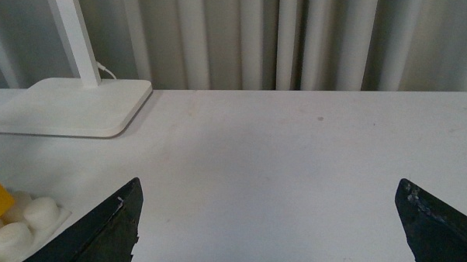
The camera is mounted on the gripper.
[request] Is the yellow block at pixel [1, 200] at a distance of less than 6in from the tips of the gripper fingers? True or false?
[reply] False.
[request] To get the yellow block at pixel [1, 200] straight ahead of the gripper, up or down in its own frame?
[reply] Down.
